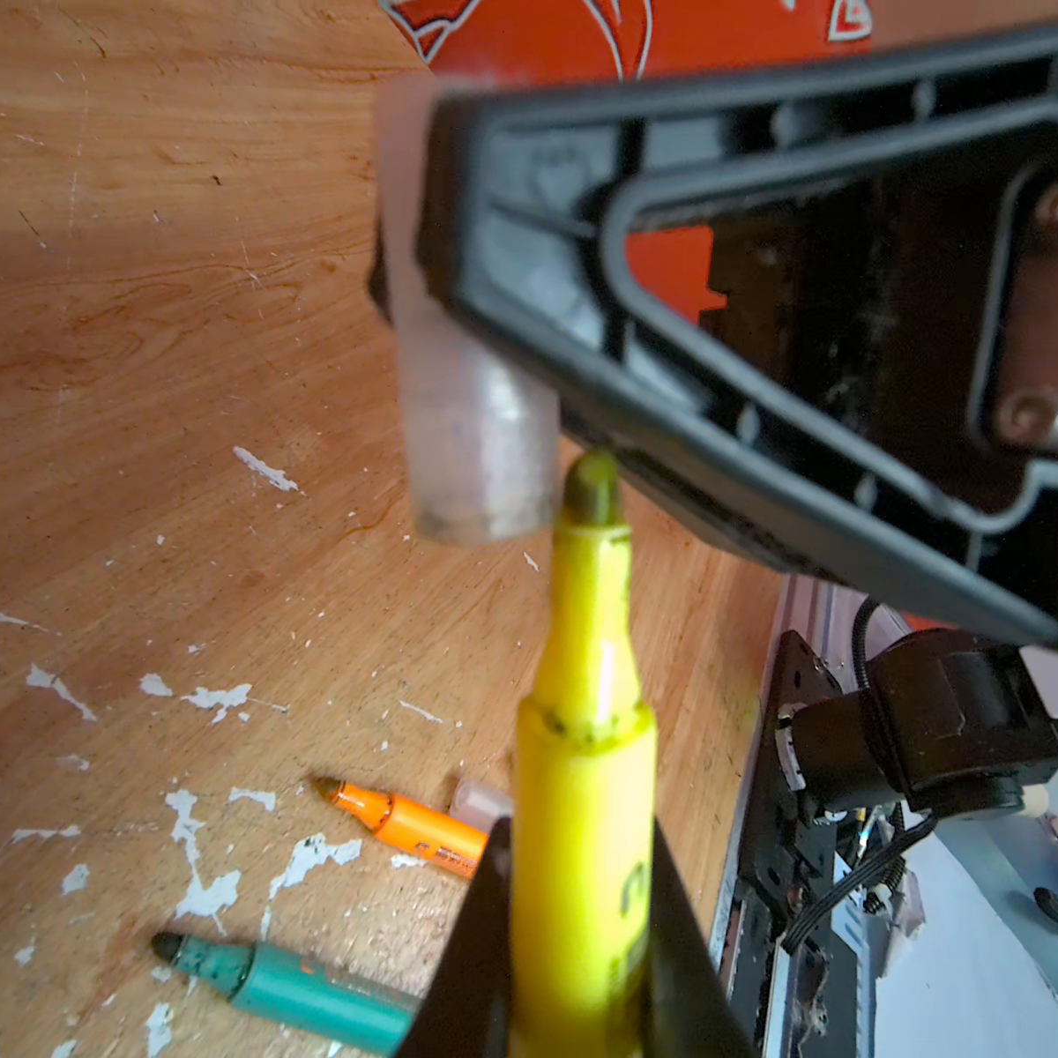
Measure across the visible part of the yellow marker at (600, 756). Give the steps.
Real size: about 1.4 cm
Edge pixels: (517, 753), (655, 759)
Size in the image = sqrt((655 - 517)^2 + (759 - 753)^2) = 138 px
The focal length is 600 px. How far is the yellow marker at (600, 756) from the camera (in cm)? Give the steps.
Distance = focal length * real size / size in the image = 600 * 1.4 / 138 = 6.1 cm
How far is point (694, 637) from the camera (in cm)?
39.5
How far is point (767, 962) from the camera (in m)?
0.314
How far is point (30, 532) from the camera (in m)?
0.191
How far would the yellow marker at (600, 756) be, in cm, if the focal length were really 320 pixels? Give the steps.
Distance = focal length * real size / size in the image = 320 * 1.4 / 138 = 3.2 cm
